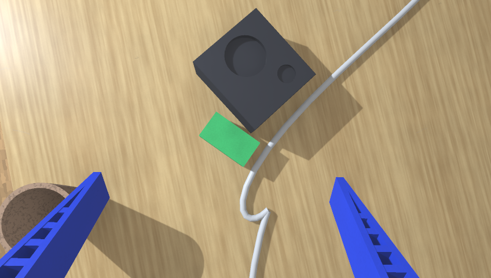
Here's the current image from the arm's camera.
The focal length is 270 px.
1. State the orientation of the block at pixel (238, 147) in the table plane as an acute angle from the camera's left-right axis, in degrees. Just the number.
35
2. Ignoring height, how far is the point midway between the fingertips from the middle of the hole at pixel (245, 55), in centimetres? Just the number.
11
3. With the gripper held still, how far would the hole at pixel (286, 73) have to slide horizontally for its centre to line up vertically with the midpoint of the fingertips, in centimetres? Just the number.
11
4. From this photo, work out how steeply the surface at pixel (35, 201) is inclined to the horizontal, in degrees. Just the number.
80
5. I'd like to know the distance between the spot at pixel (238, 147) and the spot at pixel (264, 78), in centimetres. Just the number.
7
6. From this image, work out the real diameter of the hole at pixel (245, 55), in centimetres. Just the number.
4
